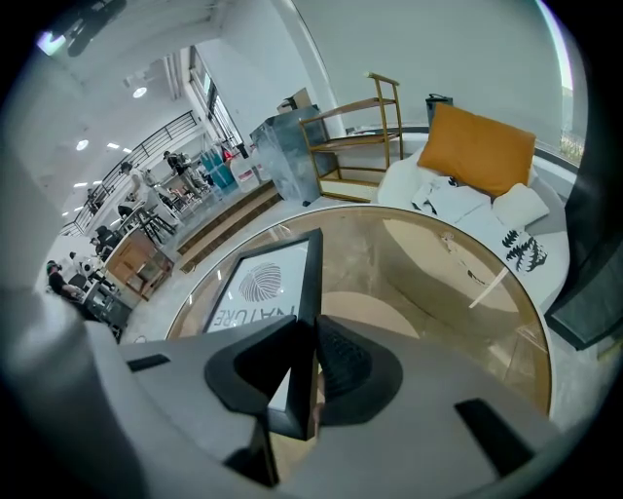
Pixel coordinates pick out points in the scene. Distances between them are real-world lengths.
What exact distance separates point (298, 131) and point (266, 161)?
0.484m

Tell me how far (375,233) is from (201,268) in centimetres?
161.0

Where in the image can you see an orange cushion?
(482, 147)

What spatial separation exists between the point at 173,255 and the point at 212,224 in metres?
0.786

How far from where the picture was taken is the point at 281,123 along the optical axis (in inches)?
36.15

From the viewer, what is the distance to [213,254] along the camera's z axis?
137.4 centimetres

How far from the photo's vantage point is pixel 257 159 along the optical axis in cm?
178.6

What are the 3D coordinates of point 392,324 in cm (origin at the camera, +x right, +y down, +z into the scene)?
(21.5, 20.7, 32.7)

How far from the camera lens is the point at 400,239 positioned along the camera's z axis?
256mm

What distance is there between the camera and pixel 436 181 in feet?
1.782

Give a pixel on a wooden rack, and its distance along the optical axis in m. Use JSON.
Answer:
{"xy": [355, 128], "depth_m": 1.234}

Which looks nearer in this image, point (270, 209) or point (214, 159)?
point (270, 209)

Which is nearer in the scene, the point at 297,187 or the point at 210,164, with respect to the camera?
the point at 297,187

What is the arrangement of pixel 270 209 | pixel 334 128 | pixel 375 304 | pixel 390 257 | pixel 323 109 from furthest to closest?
pixel 270 209, pixel 334 128, pixel 323 109, pixel 375 304, pixel 390 257

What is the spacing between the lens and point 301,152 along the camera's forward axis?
1.105m

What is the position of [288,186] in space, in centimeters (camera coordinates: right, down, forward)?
(-20.8, -56.1, 135.5)

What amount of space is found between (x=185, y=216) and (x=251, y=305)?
351.0cm

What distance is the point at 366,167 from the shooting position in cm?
115.4

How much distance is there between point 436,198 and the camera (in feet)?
1.673
